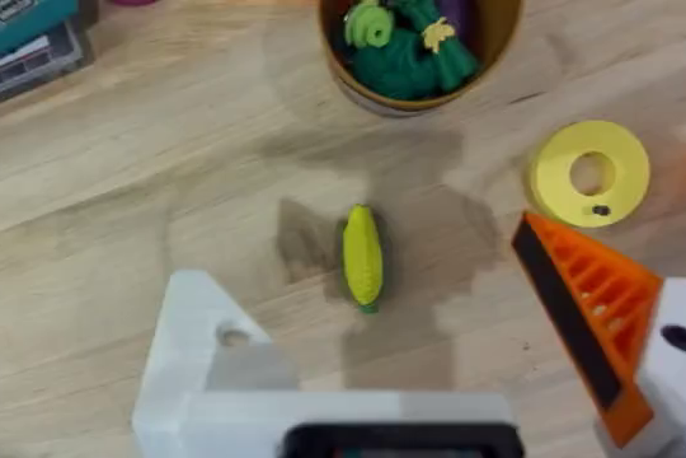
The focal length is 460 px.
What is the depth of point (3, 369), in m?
0.460
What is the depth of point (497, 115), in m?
0.423
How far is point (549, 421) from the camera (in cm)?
40.3
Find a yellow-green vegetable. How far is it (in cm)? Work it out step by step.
Location: (363, 255)
Opposite edges: (358, 205), (366, 311)
Size in the image = √((366 − 358)² + (311 − 205)²) = 106 px
Actual size ≈ 9.6 cm
Depth = focal length × actual size / size in the image = 460 × 9.6 / 106 = 41.7 cm
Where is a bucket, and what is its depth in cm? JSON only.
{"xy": [418, 51], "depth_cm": 37.1}
